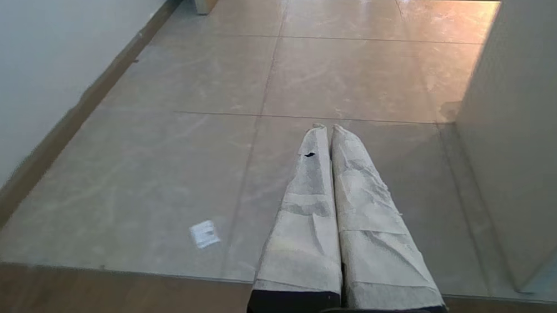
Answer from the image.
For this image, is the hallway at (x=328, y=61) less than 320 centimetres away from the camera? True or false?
True
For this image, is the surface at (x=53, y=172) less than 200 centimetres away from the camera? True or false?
True
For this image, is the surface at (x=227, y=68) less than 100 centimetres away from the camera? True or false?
False
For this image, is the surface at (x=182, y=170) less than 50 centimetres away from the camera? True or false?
False
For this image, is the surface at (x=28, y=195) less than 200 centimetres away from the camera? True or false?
True
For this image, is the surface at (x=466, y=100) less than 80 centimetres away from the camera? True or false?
False
